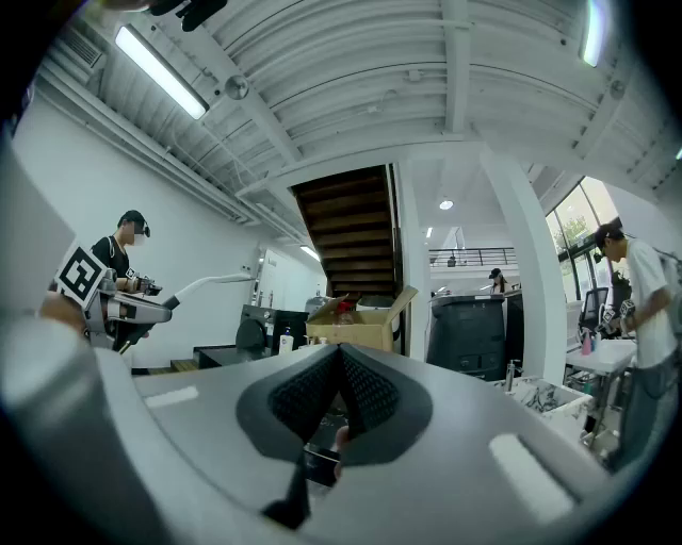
distance from camera to pixel (260, 303), in feet? Somewhere near 9.5 feet.
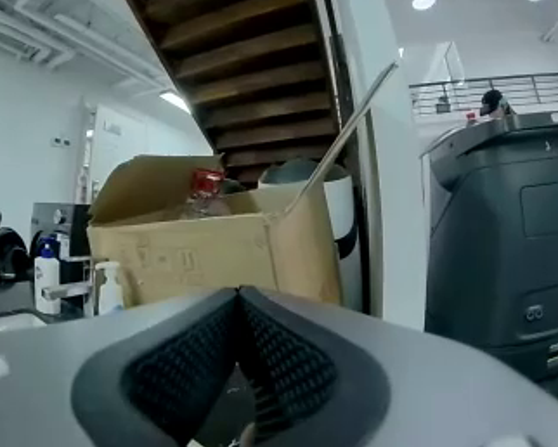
distance from camera to pixel (401, 137), in feet? Somewhere near 1.8 feet.
